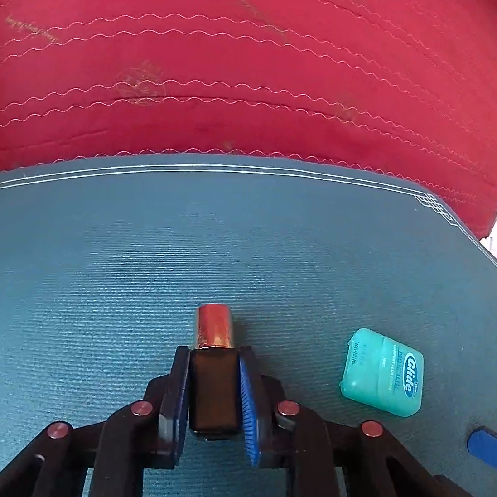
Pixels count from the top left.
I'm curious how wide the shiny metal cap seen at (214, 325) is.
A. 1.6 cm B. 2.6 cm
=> A. 1.6 cm
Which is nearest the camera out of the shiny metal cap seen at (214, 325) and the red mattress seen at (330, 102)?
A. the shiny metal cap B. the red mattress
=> A. the shiny metal cap
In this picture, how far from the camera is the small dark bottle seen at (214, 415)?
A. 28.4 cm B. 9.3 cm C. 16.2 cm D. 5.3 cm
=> B. 9.3 cm
